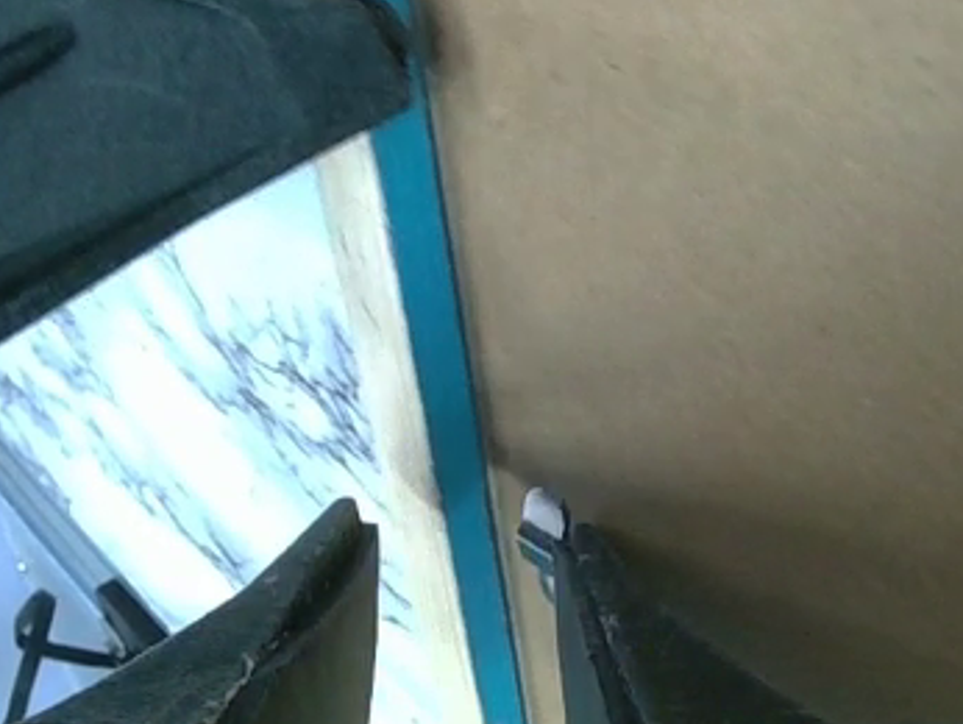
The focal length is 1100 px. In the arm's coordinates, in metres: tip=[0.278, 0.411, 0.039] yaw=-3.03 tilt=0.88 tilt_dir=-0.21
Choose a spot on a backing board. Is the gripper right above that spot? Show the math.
Backing board: at (917, 148)
Where the gripper would land: (515, 519)
Error right in the image ≈ 0.047 m
Error up in the image ≈ 0.067 m
Image right, in the arm's axes = (cos(yaw), sin(yaw)) = (cos(-3.03), sin(-3.03)) = (-0.994, -0.111)
Image up, in the arm's axes = (-sin(yaw), cos(yaw)) = (0.111, -0.994)
Move = error right · image right + error up · image up = 0.047 · (-0.994, -0.111) + 0.067 · (0.111, -0.994) = (-0.039, -0.072) m
Goal = tip + move = (0.278, 0.411) + (-0.039, -0.072) = (0.239, 0.339) m
Distance to move = √((-0.039)² + (-0.072)²) = 0.082 m
Lined up (within 0.02 m)? 0.082 ≥ 0.02, so no
